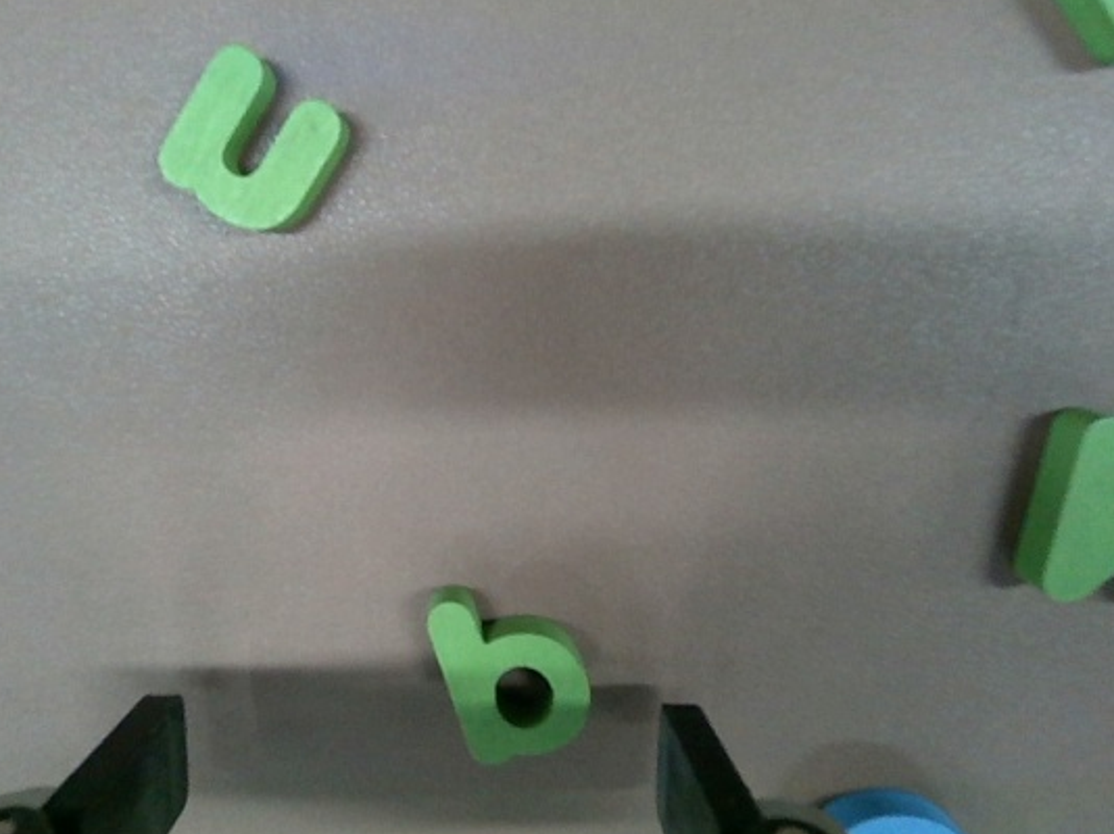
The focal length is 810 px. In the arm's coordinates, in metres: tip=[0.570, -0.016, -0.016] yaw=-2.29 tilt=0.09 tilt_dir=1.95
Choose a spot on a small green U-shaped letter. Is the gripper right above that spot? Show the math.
Small green U-shaped letter: pixel (228, 103)
Going straight down, the gripper lands at: (423, 741)
Error right in the picture ≈ -0.024 m
Error up in the picture ≈ 0.120 m
Picture right, in the arm's axes = (cos(yaw), sin(yaw)) = (cos(-2.29), sin(-2.29)) = (-0.659, -0.752)
Picture up, in the arm's axes = (-sin(yaw), cos(yaw)) = (0.752, -0.659)
Move = error right × picture right + error up × picture up = -0.024 × (-0.659, -0.752) + 0.120 × (0.752, -0.659) = (0.106, -0.061) m
New position = tip + move = (0.570, -0.016) + (0.106, -0.061) = (0.676, -0.077) m
Length of the move = √(0.106² + (-0.061)²) = 0.122 m
Lined up (within 0.02 m)? 0.122 ≥ 0.02, so no
